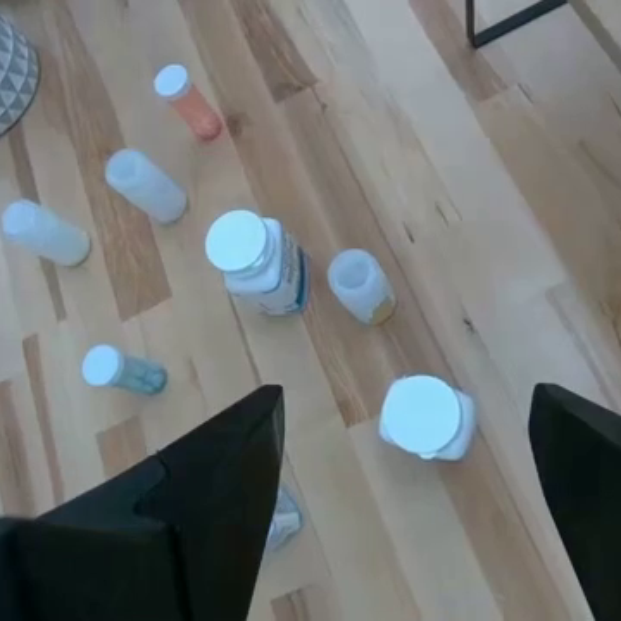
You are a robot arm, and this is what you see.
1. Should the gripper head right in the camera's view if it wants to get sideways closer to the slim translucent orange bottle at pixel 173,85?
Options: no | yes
no
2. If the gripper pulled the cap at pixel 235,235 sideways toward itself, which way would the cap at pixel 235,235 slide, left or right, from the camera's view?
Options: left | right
right
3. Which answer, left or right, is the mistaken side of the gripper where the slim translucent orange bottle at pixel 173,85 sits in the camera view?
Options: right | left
right
